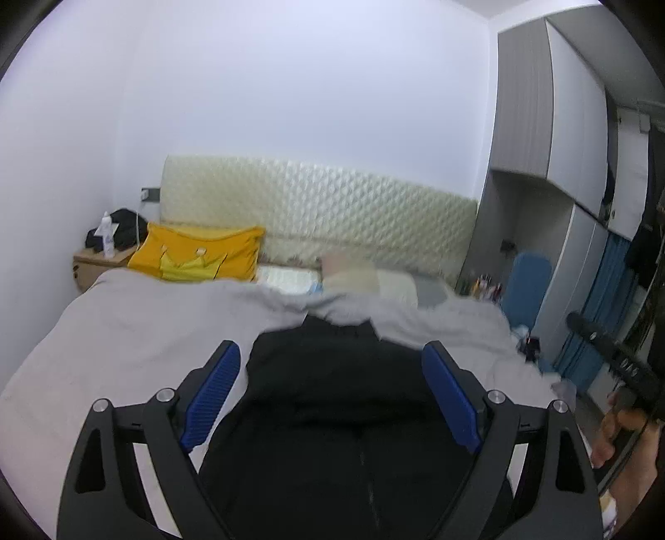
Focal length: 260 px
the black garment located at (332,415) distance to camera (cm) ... 41.2
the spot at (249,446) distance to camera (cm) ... 35.0
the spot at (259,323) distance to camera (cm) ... 70.4
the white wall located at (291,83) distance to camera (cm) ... 99.8
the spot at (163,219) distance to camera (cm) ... 110.0
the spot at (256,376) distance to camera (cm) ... 50.5
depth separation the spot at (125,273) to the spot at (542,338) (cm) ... 34.9
